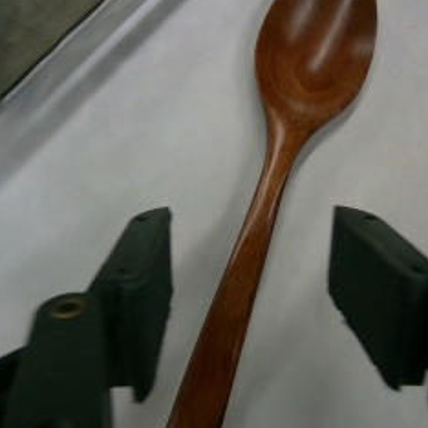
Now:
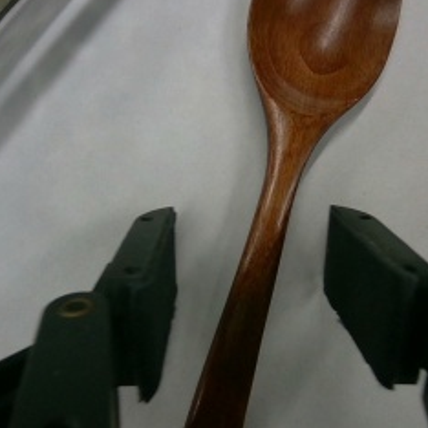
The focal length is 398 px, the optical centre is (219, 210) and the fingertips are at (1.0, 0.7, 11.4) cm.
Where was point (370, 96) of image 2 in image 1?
[351, 110]
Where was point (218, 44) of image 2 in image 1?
[232, 65]
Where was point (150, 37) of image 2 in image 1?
[179, 57]
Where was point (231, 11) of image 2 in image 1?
[243, 41]
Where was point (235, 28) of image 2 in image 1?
[245, 53]
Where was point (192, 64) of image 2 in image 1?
[211, 80]
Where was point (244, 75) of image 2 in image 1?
[250, 90]
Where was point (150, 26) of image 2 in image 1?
[179, 49]
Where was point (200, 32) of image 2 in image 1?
[217, 55]
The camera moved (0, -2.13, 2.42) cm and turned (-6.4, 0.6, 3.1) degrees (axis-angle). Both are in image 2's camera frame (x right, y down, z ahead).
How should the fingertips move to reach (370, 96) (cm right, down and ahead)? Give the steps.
Match in image 1: (351, 110)
Lens distortion: small
Corrected for the turn = (351, 110) rotated by (6.4, -0.6, -3.1) degrees = (344, 54)
Shift in y = 54 - 96 = -42 px
Pixels from centre = 54 - 210 = -156 px
Depth = (focal length · move down - pixels from centre · move ahead) / shift = (398 · (-2.13) - (-156) · 2.42) / (-42) = (-847.74 - (-377.52)) / (-42) = -470.22 / (-42) = 11.2 cm
Right of the camera = (x - centre x) · depth / focal length = (370 - 219) · 11.2 / 398 = 4.2 cm
Down from the camera = (y - centre y) · depth / focal length = (96 - 210) · 11.2 / 398 = -3.2 cm
Offset = (right, down, depth) - fingertips = (4.2, -3.2, 11.2) - (1.0, 0.7, 11.4) = (3.2, -3.9, -0.2) cm
Would closing now pinch that exact spot? no
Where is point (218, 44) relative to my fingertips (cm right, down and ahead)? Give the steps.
Match in image 1: (232, 65)
Lens distortion: small
Corrected for the turn = (232, 65) rotated by (6.4, -0.6, -3.1) degrees = (219, 12)
Shift in y = 12 - 44 = -32 px
Pixels from centre = 12 - 210 = -198 px
Depth = (focal length · move down - pixels from centre · move ahead) / shift = (398 · (-2.13) - (-198) · 2.42) / (-32) = (-847.74 - (-479.16)) / (-32) = -368.58 / (-32) = 11.5 cm
Right of the camera = (x - centre x) · depth / focal length = (218 - 219) · 11.5 / 398 = 0.0 cm
Down from the camera = (y - centre y) · depth / focal length = (44 - 210) · 11.5 / 398 = -4.8 cm
Offset = (right, down, depth) - fingertips = (0.0, -4.8, 11.5) - (1.0, 0.7, 11.4) = (-1.0, -5.5, 0.1) cm
Would closing now pinch that exact spot? no
